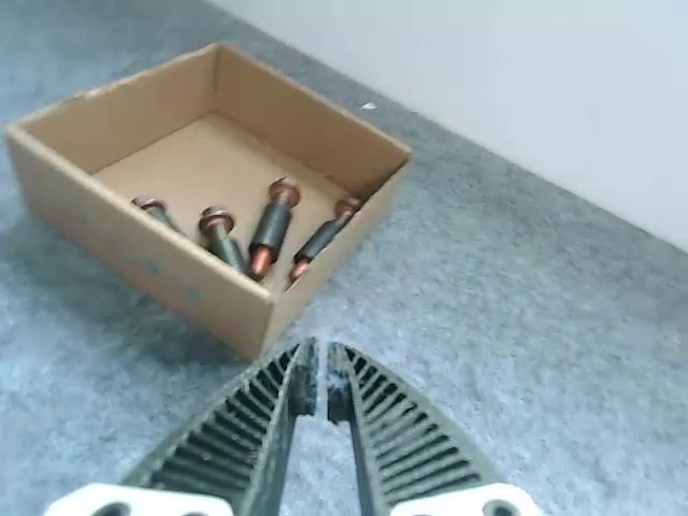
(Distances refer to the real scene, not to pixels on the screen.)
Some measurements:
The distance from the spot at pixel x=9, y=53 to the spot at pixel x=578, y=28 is 40.9cm.
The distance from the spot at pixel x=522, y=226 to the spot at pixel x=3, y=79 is 37.6cm.
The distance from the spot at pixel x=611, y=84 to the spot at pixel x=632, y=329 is 18.6cm.
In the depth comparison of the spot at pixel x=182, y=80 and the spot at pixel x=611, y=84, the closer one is the spot at pixel x=182, y=80.
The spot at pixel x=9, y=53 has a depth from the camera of 33.7cm.
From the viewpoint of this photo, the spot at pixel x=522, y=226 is 37.2cm away.
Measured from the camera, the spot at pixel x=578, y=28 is 35.9cm away.
